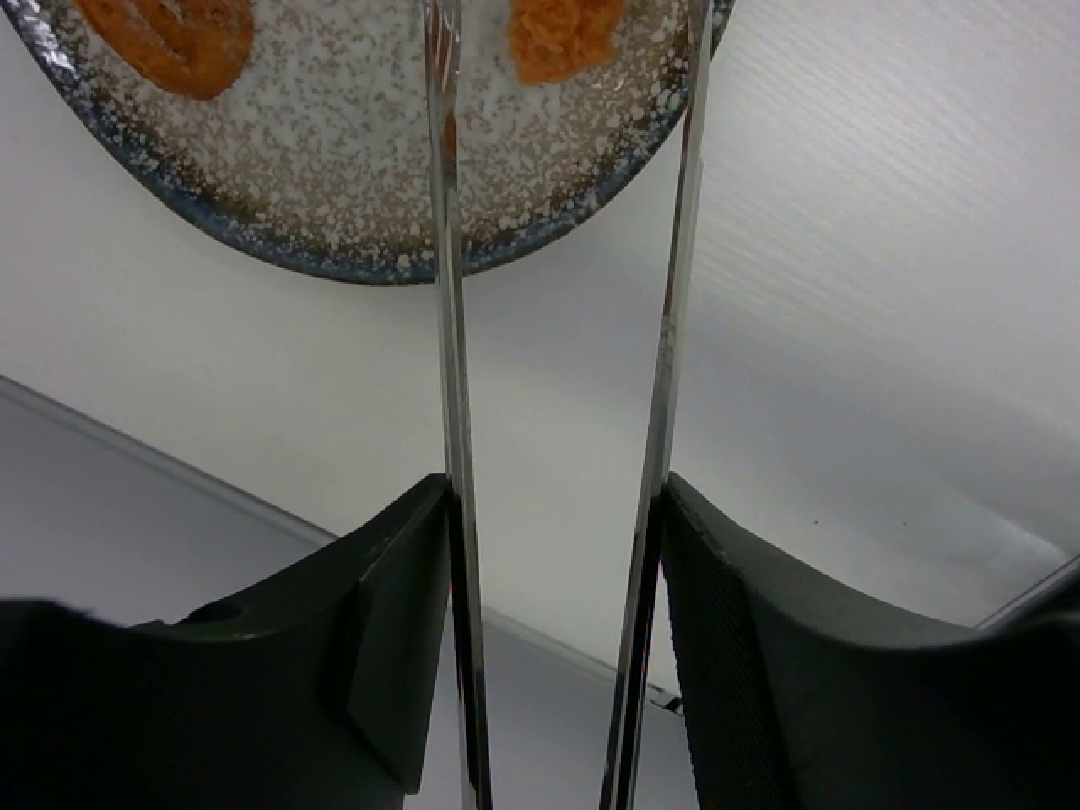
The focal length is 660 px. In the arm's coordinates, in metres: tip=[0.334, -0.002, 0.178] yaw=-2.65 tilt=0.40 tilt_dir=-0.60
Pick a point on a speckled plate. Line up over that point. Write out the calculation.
Speckled plate: pixel (301, 167)
Going straight down, the gripper lands at: (627, 270)
Gap right in the picture ≈ -0.137 m
Gap up in the picture ≈ 0.043 m
Picture right, in the arm's axes = (cos(yaw), sin(yaw)) = (cos(-2.65), sin(-2.65)) = (-0.882, -0.472)
Picture up, in the arm's axes = (-sin(yaw), cos(yaw)) = (0.472, -0.882)
Move = gap right × picture right + gap up × picture up = -0.137 × (-0.882, -0.472) + 0.043 × (0.472, -0.882) = (0.141, 0.027) m
New position = tip + move = (0.334, -0.002) + (0.141, 0.027) = (0.475, 0.025) m
Length of the move = √(0.141² + 0.027²) = 0.144 m
Already lined up (within 0.02 m)? 0.144 ≥ 0.02, so no
